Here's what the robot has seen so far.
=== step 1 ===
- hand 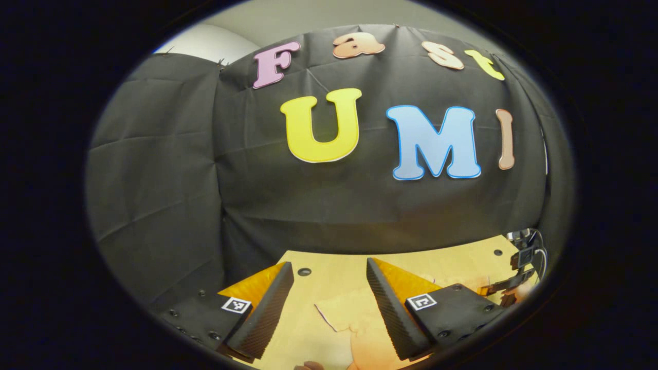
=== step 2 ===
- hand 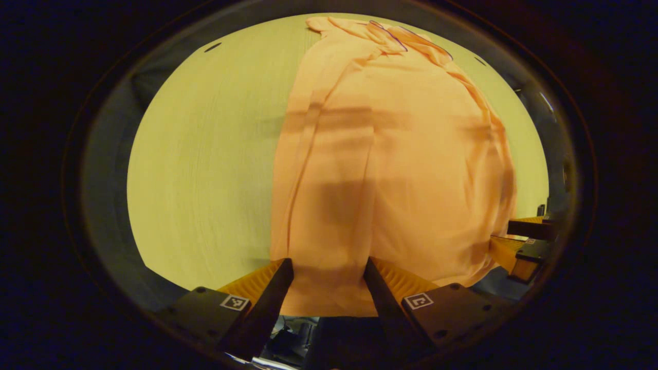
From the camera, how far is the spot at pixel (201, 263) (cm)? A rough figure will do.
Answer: Approximately 13cm
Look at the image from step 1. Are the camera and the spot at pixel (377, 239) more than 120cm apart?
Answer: No
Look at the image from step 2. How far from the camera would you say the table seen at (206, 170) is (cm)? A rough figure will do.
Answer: Approximately 14cm
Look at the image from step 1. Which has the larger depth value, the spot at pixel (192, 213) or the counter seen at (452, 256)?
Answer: The spot at pixel (192, 213)
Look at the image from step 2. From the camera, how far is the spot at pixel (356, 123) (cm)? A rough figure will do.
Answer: Approximately 14cm
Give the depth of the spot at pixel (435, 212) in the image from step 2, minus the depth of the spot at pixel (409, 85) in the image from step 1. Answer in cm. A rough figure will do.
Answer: -38cm
